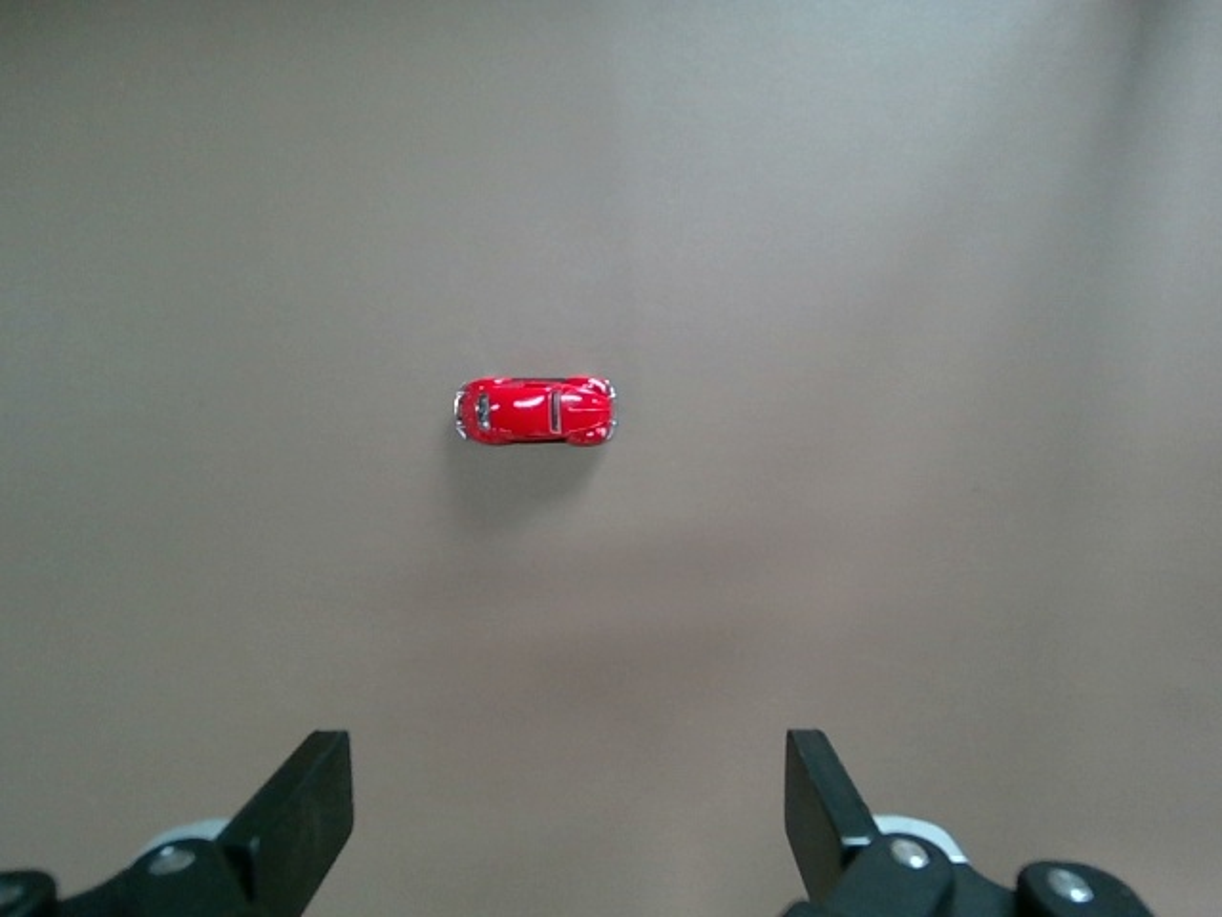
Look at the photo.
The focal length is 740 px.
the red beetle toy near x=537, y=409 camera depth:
49.5 cm
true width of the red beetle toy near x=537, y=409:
4.2 cm
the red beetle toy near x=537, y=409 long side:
11.1 cm
